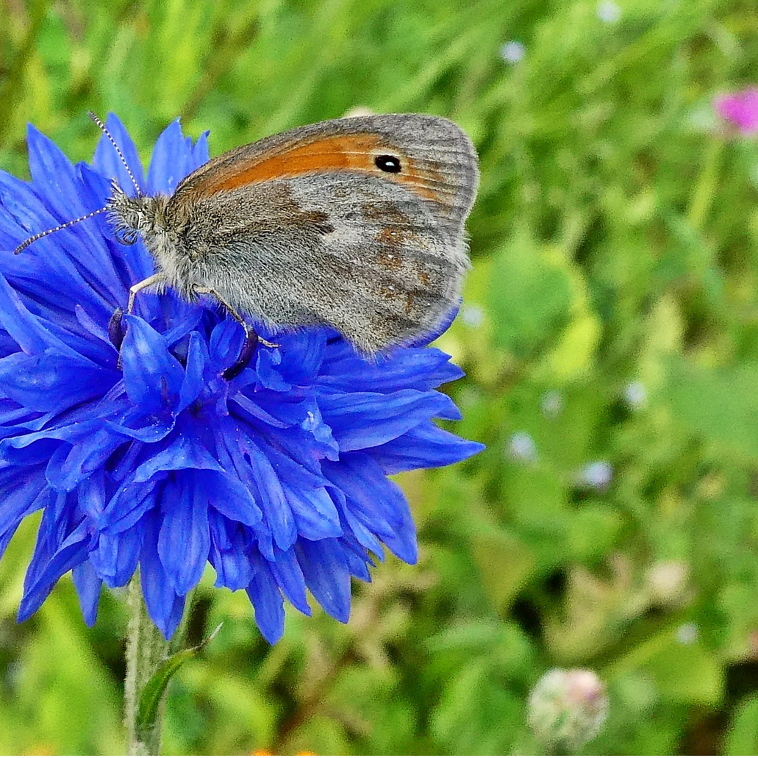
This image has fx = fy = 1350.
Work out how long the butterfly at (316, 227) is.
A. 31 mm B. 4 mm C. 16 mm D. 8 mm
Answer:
A
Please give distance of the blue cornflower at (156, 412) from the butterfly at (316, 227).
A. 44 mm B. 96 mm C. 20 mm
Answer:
C
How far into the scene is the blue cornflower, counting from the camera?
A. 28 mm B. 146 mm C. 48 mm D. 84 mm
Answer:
D
